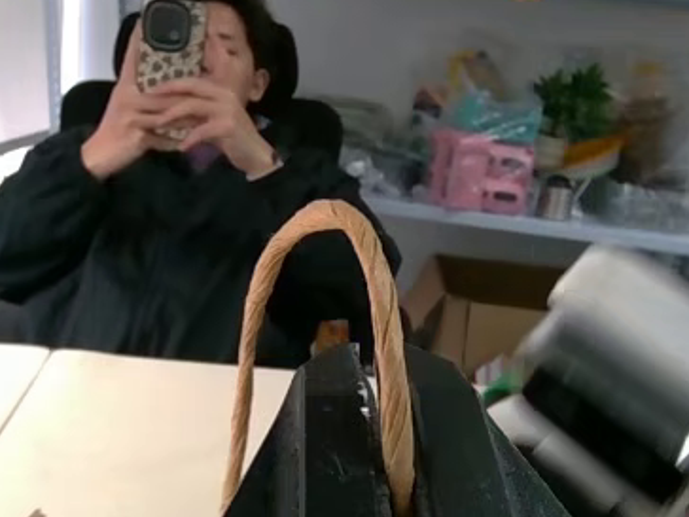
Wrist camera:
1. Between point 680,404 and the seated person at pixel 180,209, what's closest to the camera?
point 680,404
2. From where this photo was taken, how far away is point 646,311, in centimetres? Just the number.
17.9
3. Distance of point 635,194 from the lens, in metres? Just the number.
1.522
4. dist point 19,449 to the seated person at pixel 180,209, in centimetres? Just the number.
52.6
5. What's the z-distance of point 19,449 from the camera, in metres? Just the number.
0.486
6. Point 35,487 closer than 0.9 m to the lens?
yep
